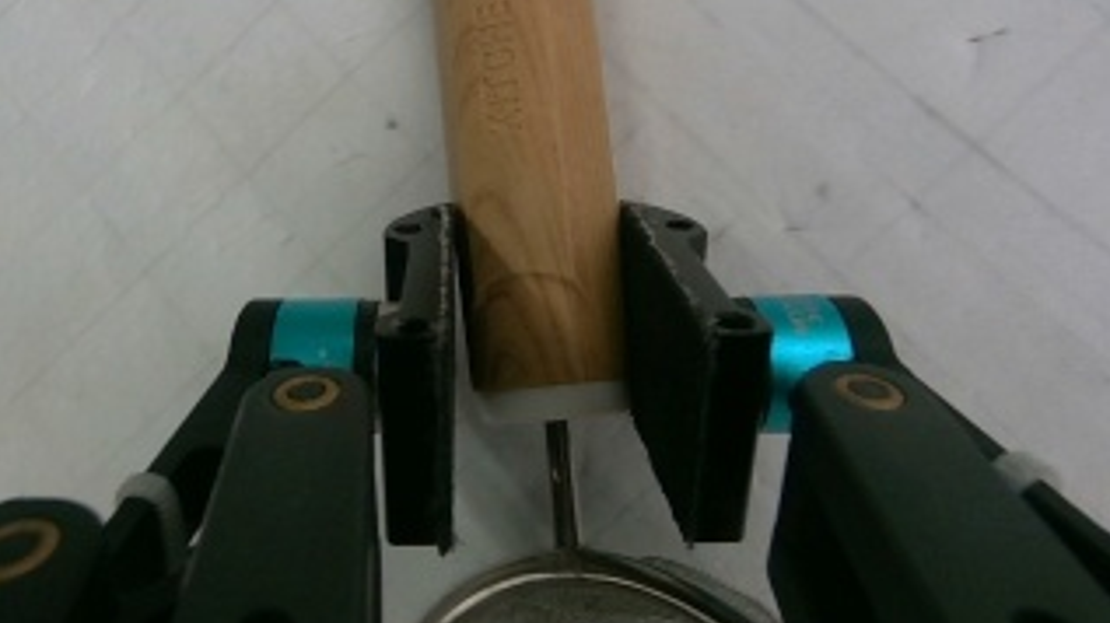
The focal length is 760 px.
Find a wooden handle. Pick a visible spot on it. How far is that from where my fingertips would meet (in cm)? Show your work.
Where the fingertips would meet: at (518, 285), depth ≈ 11.2 cm
Wooden handle: at (516, 40), depth ≈ 9.0 cm
Ahead = object depth − fingertip depth = 9.0 − 11.2 = -2.2 cm
Right of the fingertips ≈ -0.2 cm
Down from the fingertips ≈ -3.0 cm
Straight-line distance = √(ahead² + right² + down²) = √((-2.2)² + (-0.2)² + (-3.0)²) = 3.7 cm
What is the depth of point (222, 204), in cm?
12.7
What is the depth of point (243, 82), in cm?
12.9
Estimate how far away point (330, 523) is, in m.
0.05
